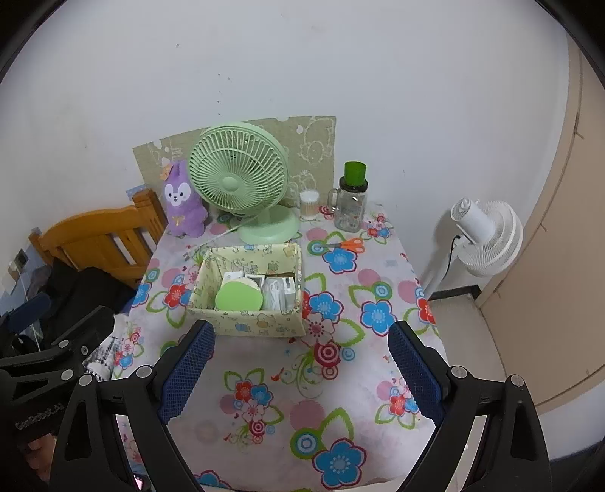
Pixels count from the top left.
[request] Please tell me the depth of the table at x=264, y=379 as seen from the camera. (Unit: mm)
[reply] Somewhere near 372 millimetres.
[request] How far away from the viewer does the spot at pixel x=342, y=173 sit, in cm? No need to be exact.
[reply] Roughly 65 centimetres.
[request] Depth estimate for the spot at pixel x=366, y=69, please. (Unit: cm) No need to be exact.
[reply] Depth: 43 centimetres.
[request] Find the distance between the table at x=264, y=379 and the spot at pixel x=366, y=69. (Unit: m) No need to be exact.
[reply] It's about 0.73 metres.
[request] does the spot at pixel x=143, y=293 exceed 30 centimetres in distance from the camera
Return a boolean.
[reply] True
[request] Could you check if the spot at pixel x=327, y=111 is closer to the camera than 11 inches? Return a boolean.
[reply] False
